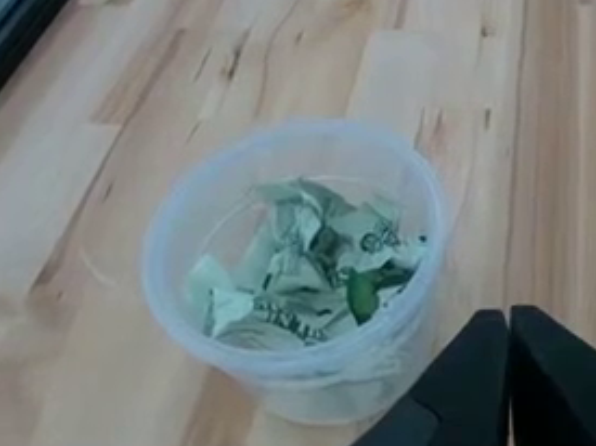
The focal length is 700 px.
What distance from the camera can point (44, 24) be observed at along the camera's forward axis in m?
0.515

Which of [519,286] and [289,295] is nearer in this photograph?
[289,295]

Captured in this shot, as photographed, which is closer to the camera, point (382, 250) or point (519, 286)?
point (382, 250)

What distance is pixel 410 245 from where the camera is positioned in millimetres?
247

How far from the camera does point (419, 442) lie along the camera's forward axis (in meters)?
0.062

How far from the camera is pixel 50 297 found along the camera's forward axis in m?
0.364

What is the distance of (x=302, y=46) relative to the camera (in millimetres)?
448

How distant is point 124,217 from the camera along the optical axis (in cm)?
38.7

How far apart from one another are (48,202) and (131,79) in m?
0.100

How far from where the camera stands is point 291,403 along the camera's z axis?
267 millimetres

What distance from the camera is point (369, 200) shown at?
0.269m

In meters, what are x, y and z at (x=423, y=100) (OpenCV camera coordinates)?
(0.071, -0.070, 0.393)

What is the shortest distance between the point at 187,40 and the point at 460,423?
1.451 feet

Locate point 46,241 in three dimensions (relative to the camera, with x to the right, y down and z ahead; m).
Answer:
(-0.123, 0.009, 0.388)

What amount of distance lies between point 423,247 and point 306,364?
0.196 ft

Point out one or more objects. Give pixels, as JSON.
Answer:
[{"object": "clear cup", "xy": [304, 263]}]

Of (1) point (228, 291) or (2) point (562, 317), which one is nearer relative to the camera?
(1) point (228, 291)

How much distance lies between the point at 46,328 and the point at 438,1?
297 millimetres
